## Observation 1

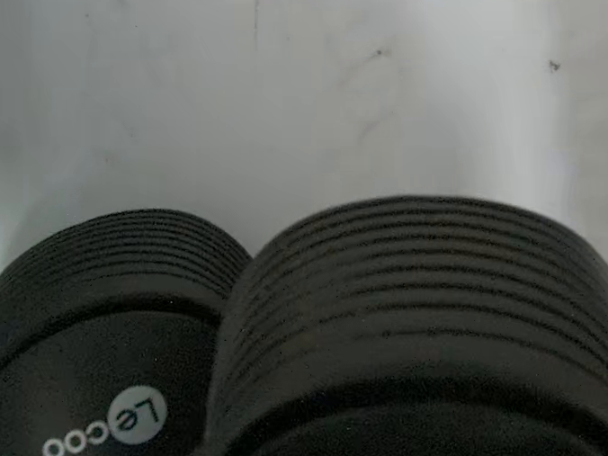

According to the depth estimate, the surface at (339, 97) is 5.5 inches from the camera.
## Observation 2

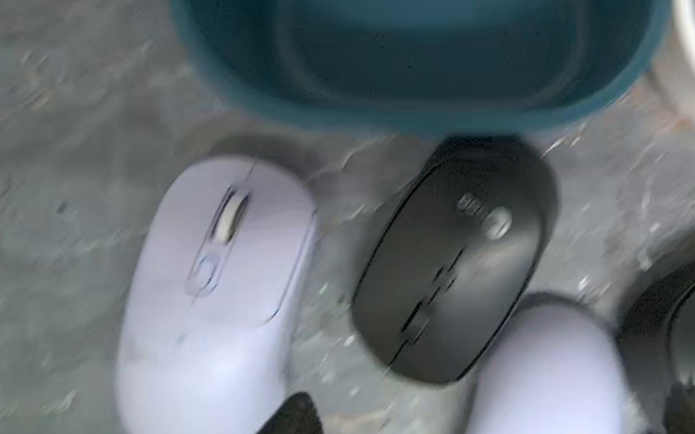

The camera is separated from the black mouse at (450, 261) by 8.1 inches.
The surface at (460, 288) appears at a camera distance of 8.2 inches.
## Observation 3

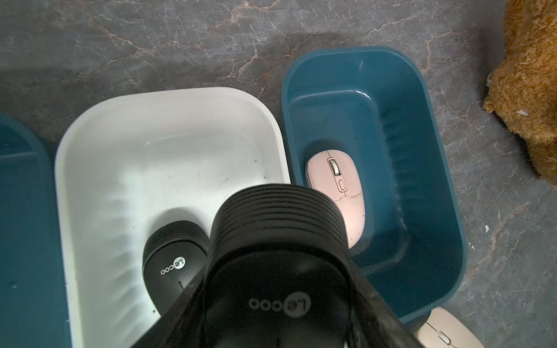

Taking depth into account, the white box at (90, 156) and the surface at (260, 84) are 7.0 inches apart.
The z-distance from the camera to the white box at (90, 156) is 6.0 inches.
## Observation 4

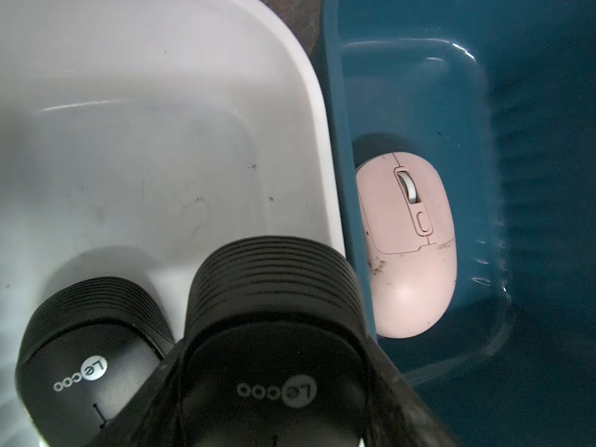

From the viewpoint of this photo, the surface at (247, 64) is 4.1 inches away.
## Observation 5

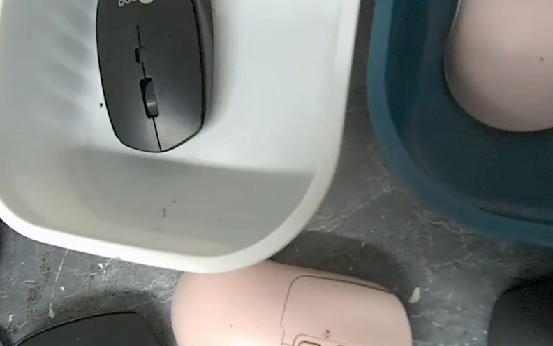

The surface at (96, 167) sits 9.8 inches from the camera.
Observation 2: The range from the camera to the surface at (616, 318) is 8.7 inches.
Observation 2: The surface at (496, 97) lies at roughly 8.8 inches from the camera.
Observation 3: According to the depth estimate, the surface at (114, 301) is 6.2 inches from the camera.
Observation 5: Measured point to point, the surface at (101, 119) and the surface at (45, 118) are 1.3 inches apart.
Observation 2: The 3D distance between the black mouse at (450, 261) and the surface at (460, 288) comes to 0.4 inches.
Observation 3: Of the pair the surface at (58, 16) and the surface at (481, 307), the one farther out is the surface at (481, 307).
